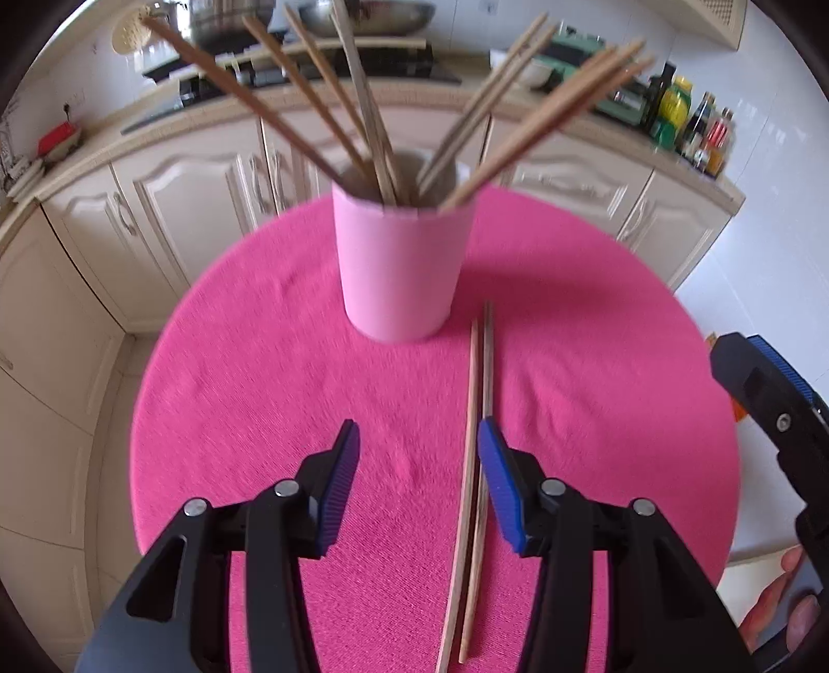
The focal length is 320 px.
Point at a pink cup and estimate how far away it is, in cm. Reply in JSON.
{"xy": [401, 258], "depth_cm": 15.7}
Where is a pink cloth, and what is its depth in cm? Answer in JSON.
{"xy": [257, 370], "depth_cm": 19.8}
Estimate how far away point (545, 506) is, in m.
0.070
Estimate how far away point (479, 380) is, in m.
0.208
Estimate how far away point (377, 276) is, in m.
0.172
